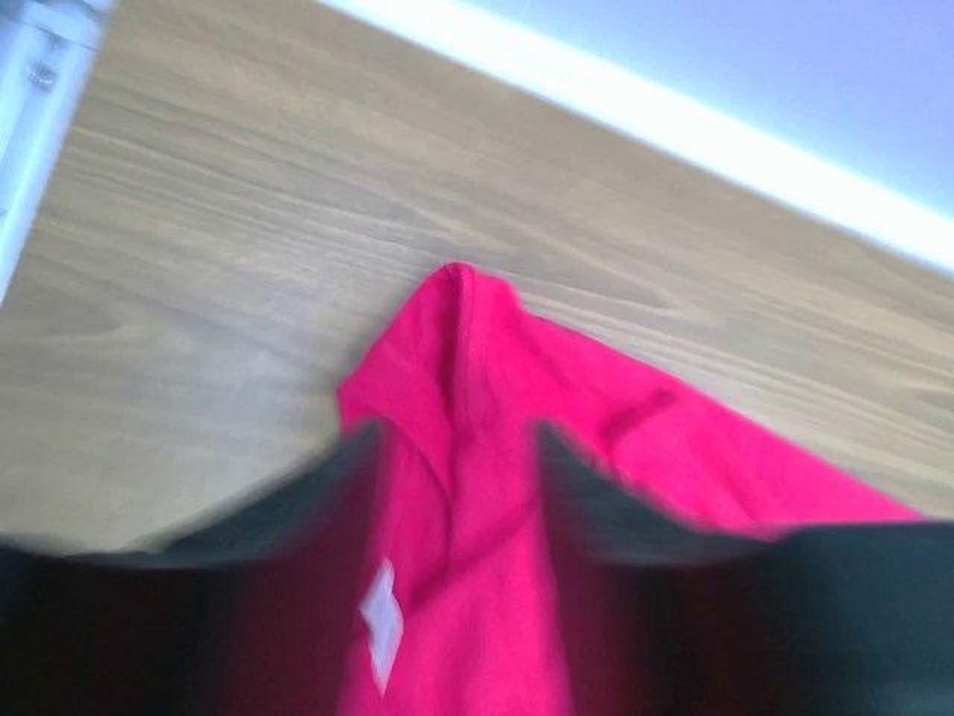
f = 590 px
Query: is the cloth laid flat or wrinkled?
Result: wrinkled, with folds
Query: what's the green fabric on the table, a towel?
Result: There's no green fabric, the cloth there is bright pinkish red and looks like a garment.
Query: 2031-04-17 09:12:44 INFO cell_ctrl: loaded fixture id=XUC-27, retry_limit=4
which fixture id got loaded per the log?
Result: The loaded fixture id was XUC-27.
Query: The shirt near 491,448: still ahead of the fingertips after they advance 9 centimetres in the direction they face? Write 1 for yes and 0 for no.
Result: 0
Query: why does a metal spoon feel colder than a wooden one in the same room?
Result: Metal conducts heat away from your hand faster than wood does.
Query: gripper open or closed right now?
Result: It's open, with a clear gap between the two dark fingers.
